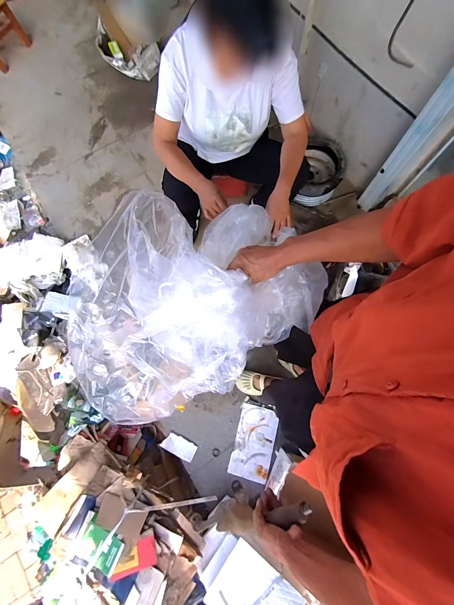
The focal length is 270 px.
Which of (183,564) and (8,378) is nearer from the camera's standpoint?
(183,564)

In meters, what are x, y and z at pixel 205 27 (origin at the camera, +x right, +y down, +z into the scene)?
(-0.059, -0.771, 0.767)

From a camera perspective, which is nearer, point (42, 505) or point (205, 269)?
point (205, 269)

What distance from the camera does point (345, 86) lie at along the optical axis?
48.80 inches

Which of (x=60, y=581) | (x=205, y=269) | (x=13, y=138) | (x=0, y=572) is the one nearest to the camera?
(x=205, y=269)

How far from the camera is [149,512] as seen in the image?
3.109 ft

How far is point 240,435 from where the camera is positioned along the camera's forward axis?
46.64 inches

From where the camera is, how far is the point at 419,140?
108.9cm

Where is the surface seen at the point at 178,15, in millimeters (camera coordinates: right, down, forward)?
(-339, -2004, 1911)

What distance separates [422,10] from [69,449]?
1.852 meters

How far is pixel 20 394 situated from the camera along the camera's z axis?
1.464 m

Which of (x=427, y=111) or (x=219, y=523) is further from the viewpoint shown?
(x=427, y=111)

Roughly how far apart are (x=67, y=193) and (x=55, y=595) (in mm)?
1788

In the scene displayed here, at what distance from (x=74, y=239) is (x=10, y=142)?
81.8 cm

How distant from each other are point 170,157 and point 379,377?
0.970m

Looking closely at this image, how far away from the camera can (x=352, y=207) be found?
4.905 feet

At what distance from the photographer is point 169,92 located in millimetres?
899

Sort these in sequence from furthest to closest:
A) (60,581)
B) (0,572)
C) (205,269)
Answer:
(0,572) → (60,581) → (205,269)

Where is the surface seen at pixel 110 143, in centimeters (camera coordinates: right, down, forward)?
(-68.9, -94.3, 162.0)

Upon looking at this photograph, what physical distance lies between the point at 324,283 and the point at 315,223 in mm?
1047

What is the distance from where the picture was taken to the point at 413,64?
983 mm

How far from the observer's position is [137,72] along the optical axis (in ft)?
5.626

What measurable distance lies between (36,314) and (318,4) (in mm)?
1817
